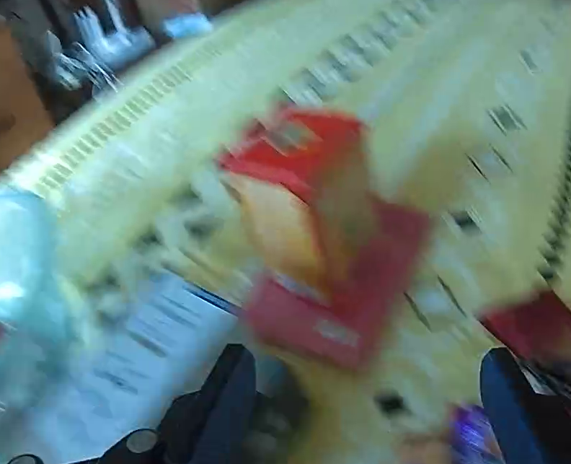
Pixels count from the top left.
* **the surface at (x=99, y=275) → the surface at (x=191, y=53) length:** 61.1 centimeters.
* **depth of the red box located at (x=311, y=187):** 26.5 centimeters.
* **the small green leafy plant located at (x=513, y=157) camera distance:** No small green leafy plant in this image.
